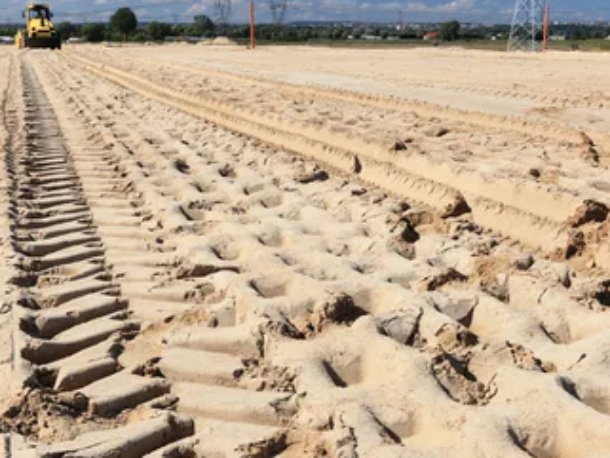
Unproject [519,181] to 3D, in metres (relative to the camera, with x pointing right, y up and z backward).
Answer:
(1.26, 0.28, -4.60)

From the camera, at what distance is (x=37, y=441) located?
215 cm

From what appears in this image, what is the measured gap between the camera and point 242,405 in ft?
7.77

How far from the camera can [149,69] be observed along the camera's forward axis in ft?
63.1

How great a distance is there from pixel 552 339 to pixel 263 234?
5.63 feet

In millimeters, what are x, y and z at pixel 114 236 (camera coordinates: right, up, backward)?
(-1010, -37, -4250)

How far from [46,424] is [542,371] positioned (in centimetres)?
148

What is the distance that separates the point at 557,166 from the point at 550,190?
89 cm

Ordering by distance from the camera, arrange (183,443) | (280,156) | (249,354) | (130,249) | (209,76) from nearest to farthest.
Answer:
1. (183,443)
2. (249,354)
3. (130,249)
4. (280,156)
5. (209,76)

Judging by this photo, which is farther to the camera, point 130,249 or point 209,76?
point 209,76

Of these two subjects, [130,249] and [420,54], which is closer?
[130,249]

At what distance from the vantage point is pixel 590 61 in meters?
19.1

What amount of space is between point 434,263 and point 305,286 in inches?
26.6

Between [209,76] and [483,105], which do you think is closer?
[483,105]

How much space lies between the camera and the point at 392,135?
22.0 feet

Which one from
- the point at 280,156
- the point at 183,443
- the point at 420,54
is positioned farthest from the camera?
the point at 420,54

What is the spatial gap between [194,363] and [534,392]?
42.9 inches

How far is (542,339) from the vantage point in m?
2.73

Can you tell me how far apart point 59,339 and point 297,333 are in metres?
0.85

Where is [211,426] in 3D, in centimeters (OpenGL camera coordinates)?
(-26, -56, -228)

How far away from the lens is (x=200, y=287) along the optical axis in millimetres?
3353

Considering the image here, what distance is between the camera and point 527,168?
506 cm

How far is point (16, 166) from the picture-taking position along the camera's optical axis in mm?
6341
